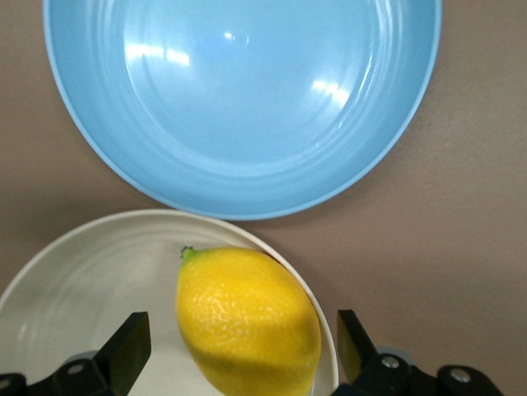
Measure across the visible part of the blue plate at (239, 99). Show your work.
True span: about 17.9 cm
Opposite edges: (67, 110), (416, 110)
Span in the image = 416 - 67 = 349 px
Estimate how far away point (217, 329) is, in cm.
14.3
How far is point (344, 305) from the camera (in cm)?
19.9
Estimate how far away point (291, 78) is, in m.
0.182
